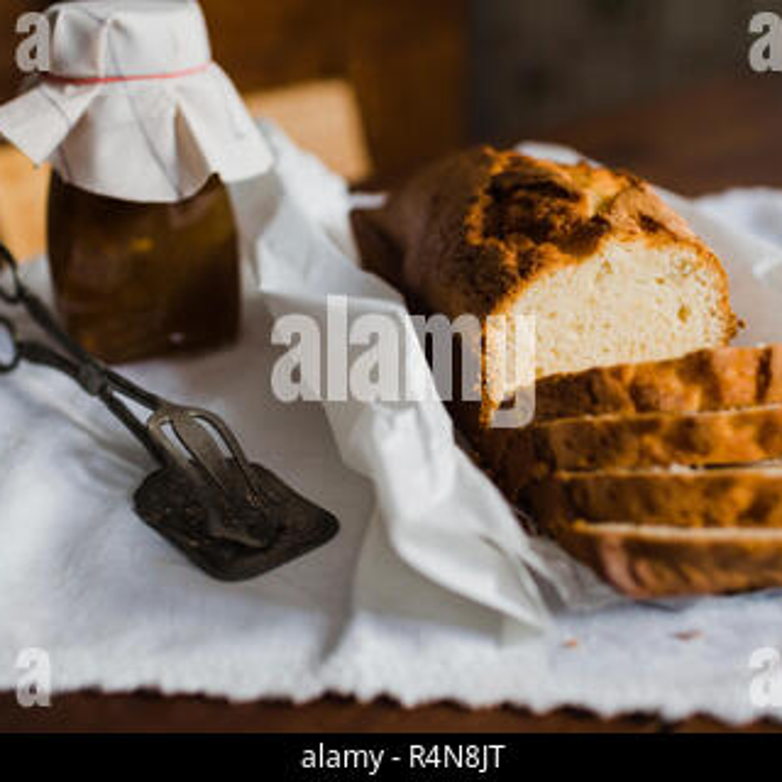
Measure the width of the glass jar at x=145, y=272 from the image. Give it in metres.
0.081 metres
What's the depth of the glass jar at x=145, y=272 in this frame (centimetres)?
60.2 centimetres
